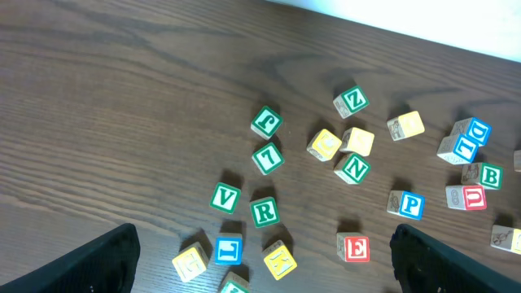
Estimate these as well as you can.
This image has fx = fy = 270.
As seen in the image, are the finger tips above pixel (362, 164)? No.
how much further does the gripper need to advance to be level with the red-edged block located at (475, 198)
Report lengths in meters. About 0.206 meters, forward only.
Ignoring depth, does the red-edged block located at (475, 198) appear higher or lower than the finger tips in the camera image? In the camera image, the red-edged block located at (475, 198) appears higher than the finger tips.
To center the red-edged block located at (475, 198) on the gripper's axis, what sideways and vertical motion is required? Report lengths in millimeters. Move 276 millimeters right and 138 millimeters down.
